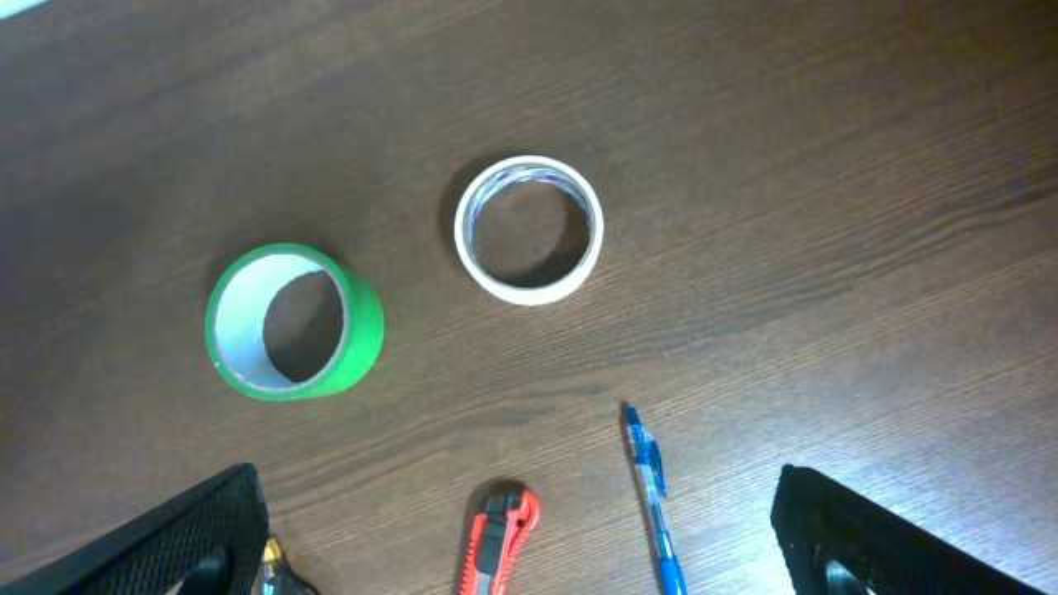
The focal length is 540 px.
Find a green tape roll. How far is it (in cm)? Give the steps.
Pixel: (276, 263)
Opposite edges: (295, 245), (295, 399)
Span in pixels = 399 - 245 = 154 px
True span: about 8.7 cm
Distance = focal length * true span / span in pixels = 540 * 8.7 / 154 = 30.5 cm
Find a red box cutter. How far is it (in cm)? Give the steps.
Pixel: (508, 513)
Opposite edges: (471, 531), (517, 553)
Span in pixels = sqrt((517 - 471)^2 + (553 - 531)^2) = 51 px
True span: about 3.0 cm
Distance = focal length * true span / span in pixels = 540 * 3.0 / 51 = 31.8 cm
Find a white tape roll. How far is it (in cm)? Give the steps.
Pixel: (526, 167)
Opposite edges: (529, 156), (529, 304)
Span in pixels = 304 - 156 = 148 px
True span: about 9.3 cm
Distance = focal length * true span / span in pixels = 540 * 9.3 / 148 = 33.9 cm
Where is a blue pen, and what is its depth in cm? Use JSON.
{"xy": [645, 445], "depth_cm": 32.0}
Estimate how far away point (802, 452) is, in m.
0.32
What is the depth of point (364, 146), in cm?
37.0
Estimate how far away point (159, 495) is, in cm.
34.2
